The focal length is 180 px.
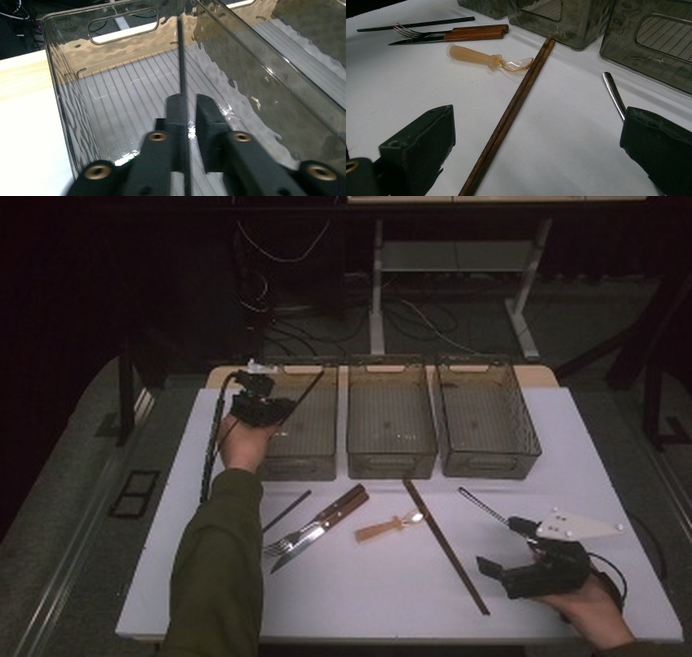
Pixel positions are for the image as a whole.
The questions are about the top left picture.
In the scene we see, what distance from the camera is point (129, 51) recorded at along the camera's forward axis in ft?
0.766

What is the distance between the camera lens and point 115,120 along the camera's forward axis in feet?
0.620

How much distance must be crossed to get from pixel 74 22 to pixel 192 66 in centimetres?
14.3

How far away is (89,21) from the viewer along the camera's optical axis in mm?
184

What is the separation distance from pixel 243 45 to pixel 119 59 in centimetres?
15.2

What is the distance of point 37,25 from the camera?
118.8cm

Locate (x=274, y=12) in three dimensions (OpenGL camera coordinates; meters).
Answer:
(0.181, 0.152, -0.313)

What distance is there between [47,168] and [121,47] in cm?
15.4

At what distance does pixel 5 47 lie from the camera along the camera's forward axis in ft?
2.818

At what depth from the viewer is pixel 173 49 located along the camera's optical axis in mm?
255

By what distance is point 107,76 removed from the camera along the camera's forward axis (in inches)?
8.72

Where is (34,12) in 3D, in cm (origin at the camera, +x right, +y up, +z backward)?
(-94.3, 58.7, -119.6)

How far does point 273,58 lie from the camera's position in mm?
158

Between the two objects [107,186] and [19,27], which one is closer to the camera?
[107,186]

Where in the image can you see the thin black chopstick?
[180,61]

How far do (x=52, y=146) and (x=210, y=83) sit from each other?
18.6 cm

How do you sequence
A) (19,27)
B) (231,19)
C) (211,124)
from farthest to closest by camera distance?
(19,27), (231,19), (211,124)

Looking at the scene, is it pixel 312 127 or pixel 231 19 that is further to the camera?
pixel 231 19
